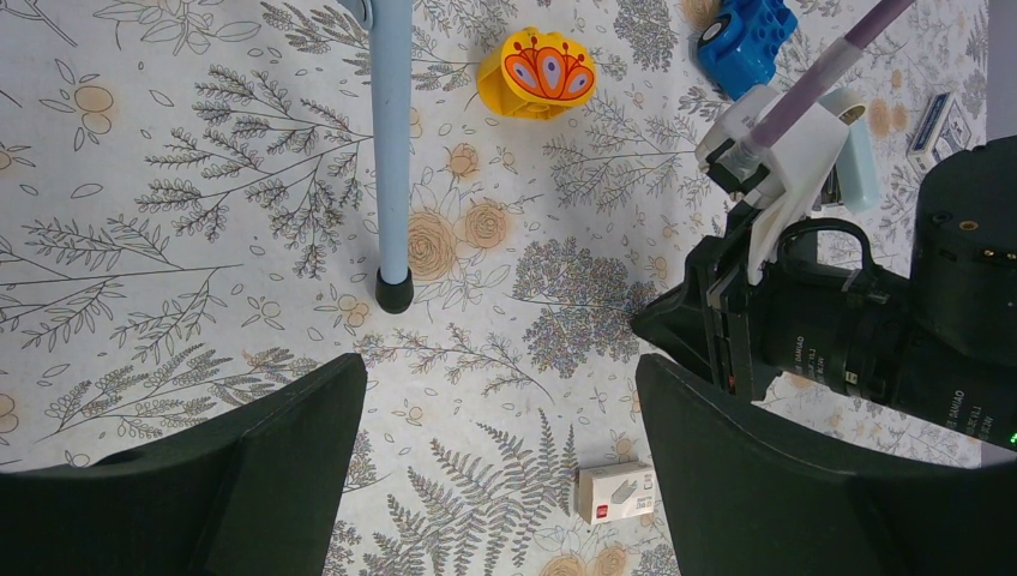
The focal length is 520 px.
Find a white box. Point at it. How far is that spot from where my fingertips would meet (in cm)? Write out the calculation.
Where the fingertips would meet: pixel (503, 358), depth: about 14.9 cm
White box: pixel (615, 486), depth: about 33.8 cm
Ahead = object depth - fingertip depth = 33.8 - 14.9 = 18.9 cm
Right of the fingertips: about 7.1 cm
Down from the fingertips: about 10.8 cm
Straight-line distance = sqrt(ahead^2 + right^2 + down^2) = sqrt(18.9^2 + 7.1^2 + 10.8^2) = 22.9 cm
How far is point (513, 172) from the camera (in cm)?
31.5
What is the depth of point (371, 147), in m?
0.273
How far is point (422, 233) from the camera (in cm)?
28.8
